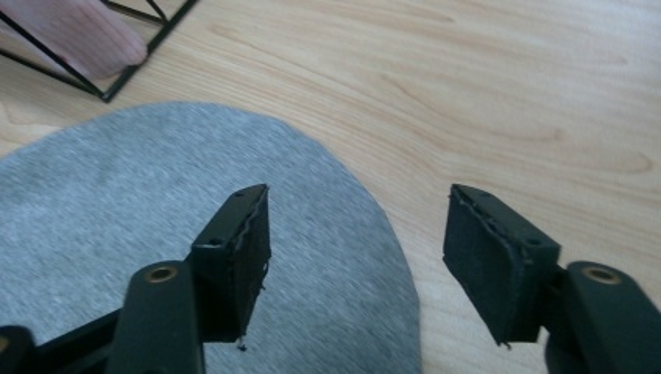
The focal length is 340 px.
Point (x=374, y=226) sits 15.3 cm from the camera.
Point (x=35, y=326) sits 14.5 cm from the camera.
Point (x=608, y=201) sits 16.0 cm from the camera.
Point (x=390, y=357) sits 13.2 cm from the camera.
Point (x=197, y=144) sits 17.6 cm from the camera.
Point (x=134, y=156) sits 17.5 cm from the camera.
